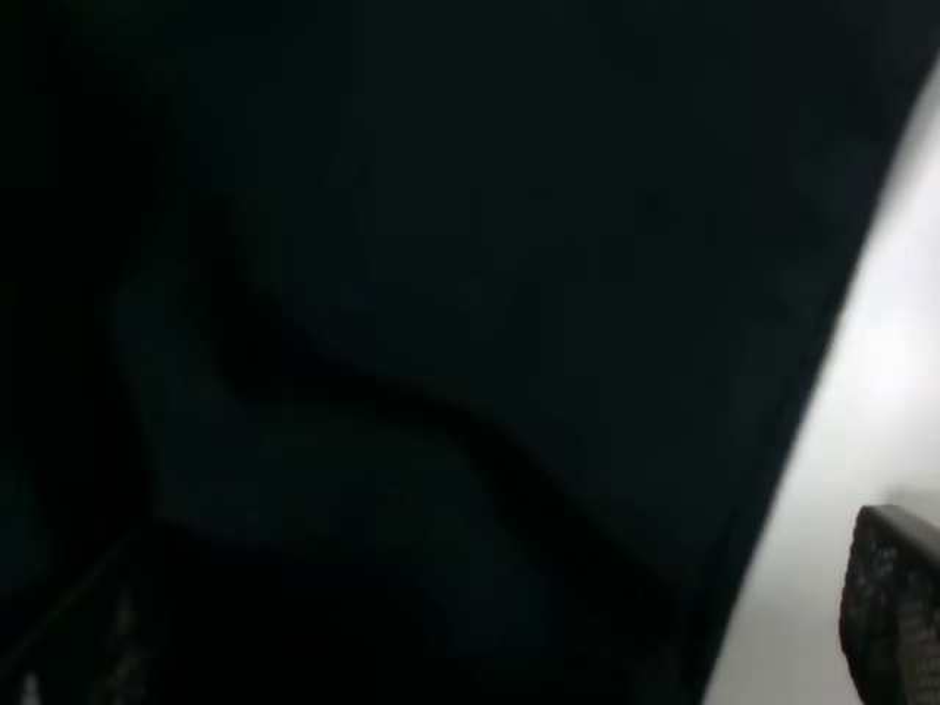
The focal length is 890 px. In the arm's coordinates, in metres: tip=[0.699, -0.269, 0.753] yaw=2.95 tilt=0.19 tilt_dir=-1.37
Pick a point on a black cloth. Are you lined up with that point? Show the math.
Black cloth: pixel (442, 294)
Where the gripper would land: (493, 518)
Gap right in the picture ≈ -0.008 m
Gap up in the picture ≈ 0.035 m
Picture right, in the arm's axes = (cos(yaw), sin(yaw)) = (cos(2.95), sin(2.95)) = (-0.982, 0.190)
Picture up, in the arm's axes = (-sin(yaw), cos(yaw)) = (-0.190, -0.982)
Move = gap right · picture right + gap up · picture up = -0.008 · (-0.982, 0.190) + 0.035 · (-0.190, -0.982) = (0.001, -0.036) m
Target = tip + move = (0.699, -0.269) + (0.001, -0.036) = (0.700, -0.305) m
Length of the move = √(0.001² + (-0.036)²) = 0.036 m
Lined up (within 0.02 m)? 0.036 ≥ 0.02, so no
